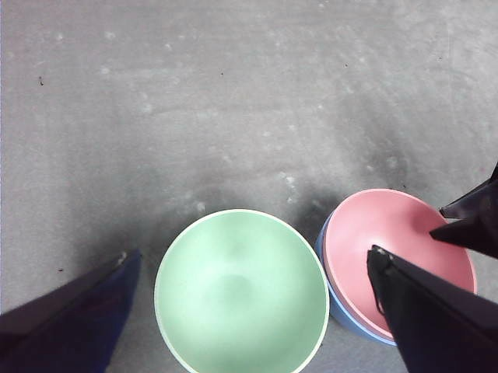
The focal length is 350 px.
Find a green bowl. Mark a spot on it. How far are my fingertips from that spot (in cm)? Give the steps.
Where the fingertips would meet: at (254, 258), depth ≈ 13.3 cm
Green bowl: at (241, 294), depth ≈ 36.8 cm
Forward = object depth − fingertip depth = 36.8 − 13.3 = 23.5 cm
Right of the fingertips ≈ -1.4 cm
Down from the fingertips ≈ 8.6 cm
Straight-line distance = √(forward² + right² + down²) = √(23.5² + (-1.4)² + 8.6²) = 25.1 cm
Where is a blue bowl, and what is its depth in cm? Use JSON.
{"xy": [339, 312], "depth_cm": 33.3}
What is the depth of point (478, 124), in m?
0.62
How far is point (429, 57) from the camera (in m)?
0.69
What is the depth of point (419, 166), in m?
0.53
